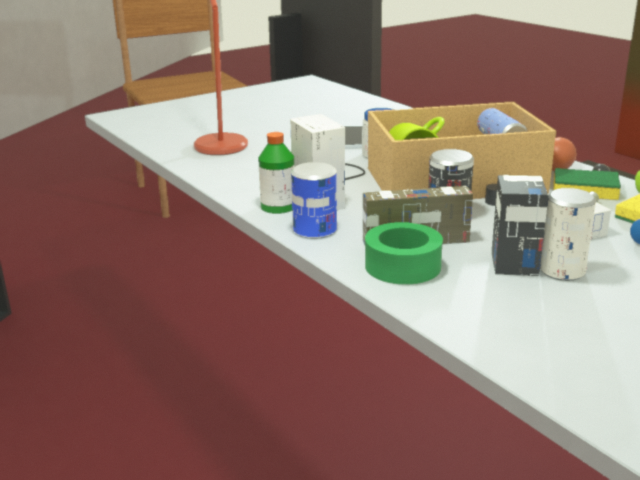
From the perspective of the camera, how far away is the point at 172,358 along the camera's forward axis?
2.189 m

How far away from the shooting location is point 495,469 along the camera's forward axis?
175.9 cm

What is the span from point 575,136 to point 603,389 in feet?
10.741

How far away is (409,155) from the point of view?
136.9cm

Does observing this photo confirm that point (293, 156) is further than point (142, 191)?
No

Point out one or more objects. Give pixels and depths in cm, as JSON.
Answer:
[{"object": "bottle", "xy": [275, 175], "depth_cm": 134.9}, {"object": "sponge", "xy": [589, 182], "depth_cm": 141.2}]

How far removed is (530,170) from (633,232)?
0.249 metres

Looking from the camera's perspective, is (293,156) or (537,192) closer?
(537,192)

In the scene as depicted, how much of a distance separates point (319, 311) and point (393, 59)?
11.907ft

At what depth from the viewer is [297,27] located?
12.057ft

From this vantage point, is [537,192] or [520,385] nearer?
[520,385]

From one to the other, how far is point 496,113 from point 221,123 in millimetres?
584

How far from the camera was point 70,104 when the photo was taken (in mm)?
4599

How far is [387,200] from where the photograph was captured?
1.210 meters

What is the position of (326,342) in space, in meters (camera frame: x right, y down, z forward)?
(0.019, 0.296, 2.250)

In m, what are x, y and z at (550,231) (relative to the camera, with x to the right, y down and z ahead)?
(0.331, -0.012, 1.118)

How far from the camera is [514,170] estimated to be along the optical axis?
55.67 inches

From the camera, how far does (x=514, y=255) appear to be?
3.742ft
